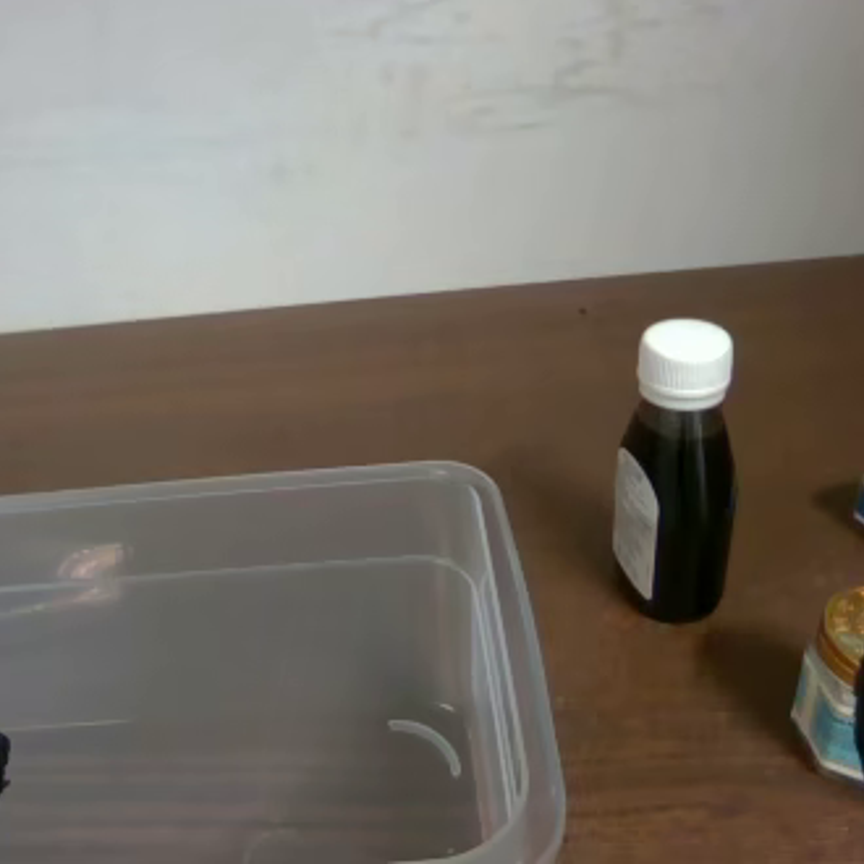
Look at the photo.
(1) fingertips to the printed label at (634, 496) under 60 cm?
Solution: yes
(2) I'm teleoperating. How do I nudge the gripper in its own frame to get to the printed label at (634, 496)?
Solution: right 9.4 cm, down 9.7 cm, forward 20.1 cm
